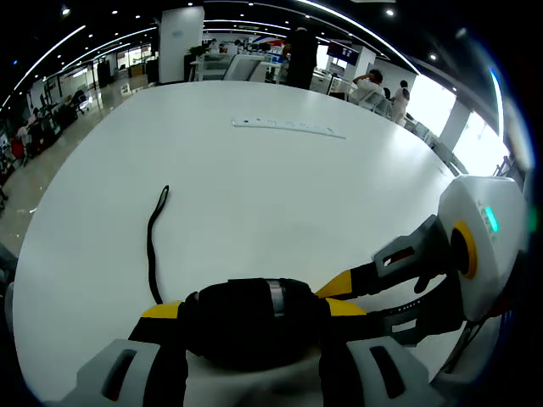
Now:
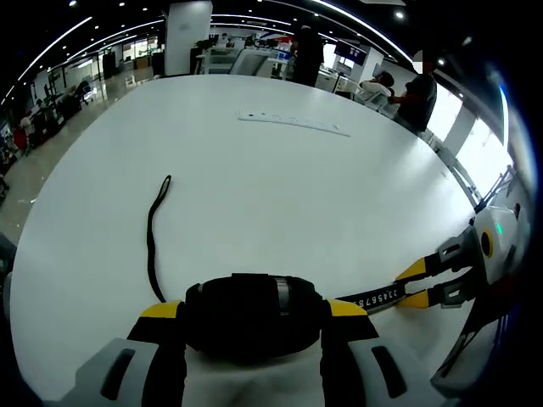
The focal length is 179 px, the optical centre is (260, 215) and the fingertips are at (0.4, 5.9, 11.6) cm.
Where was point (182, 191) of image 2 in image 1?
[180, 200]
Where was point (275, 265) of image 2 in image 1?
[273, 270]
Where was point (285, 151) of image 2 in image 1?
[283, 156]
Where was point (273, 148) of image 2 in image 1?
[270, 154]
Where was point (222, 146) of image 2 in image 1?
[219, 153]
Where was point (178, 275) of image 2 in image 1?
[179, 284]
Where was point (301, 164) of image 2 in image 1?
[299, 168]
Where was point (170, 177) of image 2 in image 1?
[168, 187]
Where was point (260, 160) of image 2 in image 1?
[257, 167]
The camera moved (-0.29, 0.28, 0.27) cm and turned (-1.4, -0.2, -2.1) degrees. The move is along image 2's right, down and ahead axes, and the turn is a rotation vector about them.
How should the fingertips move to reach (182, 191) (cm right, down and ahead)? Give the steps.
Same point in image 1: (180, 200)
Lens distortion: small
Corrected for the turn = (180, 200) rotated by (1.4, 0.2, 2.1) degrees = (181, 193)
Shift in y = 193 - 191 = 2 px, too small to triangulate
Depth ≈ 21.6 cm
Right of the camera ≈ -10.1 cm
Down from the camera ≈ -3.1 cm
From the fingertips = (right, down, depth) - fingertips = (-10.1, -3.1, 21.6) - (0.4, 5.9, 11.6) = (-10.5, -9.0, 10.0) cm
Would closing now pinch that exact spot? no
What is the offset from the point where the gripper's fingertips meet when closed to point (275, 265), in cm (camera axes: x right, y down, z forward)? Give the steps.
Same point in image 1: (273, 270)
Lens distortion: small
Corrected for the turn = (273, 270) rotated by (1.4, 0.2, 2.1) degrees = (272, 266)
Shift in x = 272 - 275 = -3 px, too small to triangulate
Depth ≈ 18.0 cm
Right of the camera ≈ 1.5 cm
Down from the camera ≈ 5.2 cm
From the fingertips = (right, down, depth) - fingertips = (1.5, 5.2, 18.0) - (0.4, 5.9, 11.6) = (1.1, -0.7, 6.4) cm
Would closing now pinch that exact spot? no
